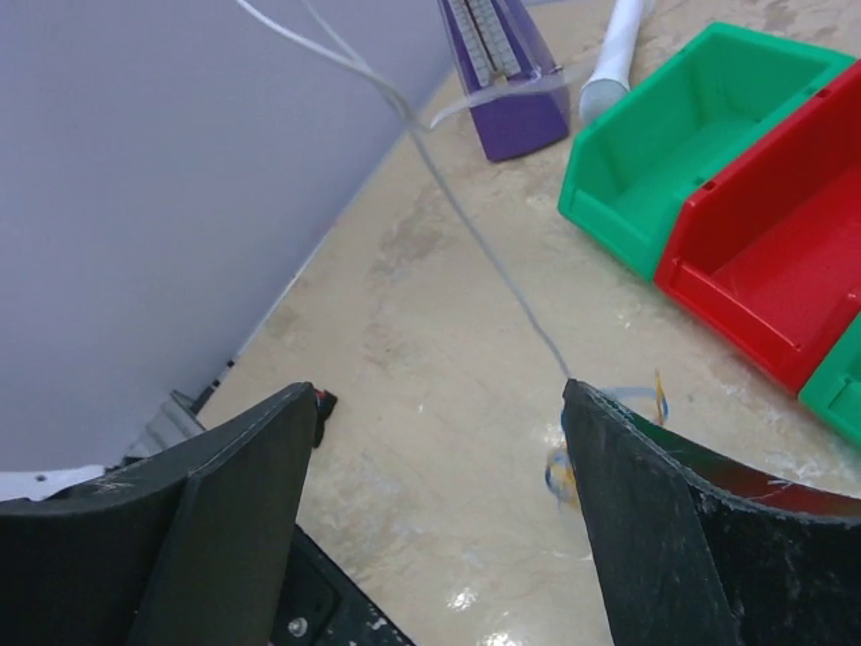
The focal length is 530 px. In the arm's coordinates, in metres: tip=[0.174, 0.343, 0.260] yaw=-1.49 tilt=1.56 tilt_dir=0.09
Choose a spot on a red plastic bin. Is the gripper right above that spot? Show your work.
Red plastic bin: at (760, 259)
Spot straight below the gripper: (648, 581)
Offset right in the picture ≈ 0.128 m
Offset up in the picture ≈ 0.195 m
Picture right, in the arm's axes = (cos(yaw), sin(yaw)) = (cos(-1.49), sin(-1.49)) = (0.081, -0.997)
Picture up, in the arm's axes = (-sin(yaw), cos(yaw)) = (0.997, 0.081)
Move = offset right × picture right + offset up × picture up = 0.128 × (0.081, -0.997) + 0.195 × (0.997, 0.081) = (0.205, -0.112) m
New position = tip + move = (0.174, 0.343) + (0.205, -0.112) = (0.379, 0.231) m
Length of the move = √(0.205² + (-0.112)²) = 0.234 m
Lined up (within 0.02 m)? 0.234 ≥ 0.02, so no
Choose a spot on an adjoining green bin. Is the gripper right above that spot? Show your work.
Adjoining green bin: at (736, 81)
Spot straight below the gripper: (648, 581)
Offset right in the picture ≈ 0.166 m
Offset up in the picture ≈ 0.339 m
Picture right, in the arm's axes = (cos(yaw), sin(yaw)) = (cos(-1.49), sin(-1.49)) = (0.081, -0.997)
Picture up, in the arm's axes = (-sin(yaw), cos(yaw)) = (0.997, 0.081)
Move = offset right × picture right + offset up × picture up = 0.166 × (0.081, -0.997) + 0.339 × (0.997, 0.081) = (0.351, -0.138) m
New position = tip + move = (0.174, 0.343) + (0.351, -0.138) = (0.525, 0.205) m
Length of the move = √(0.351² + (-0.138)²) = 0.377 m
Lined up (within 0.02 m)? 0.377 ≥ 0.02, so no
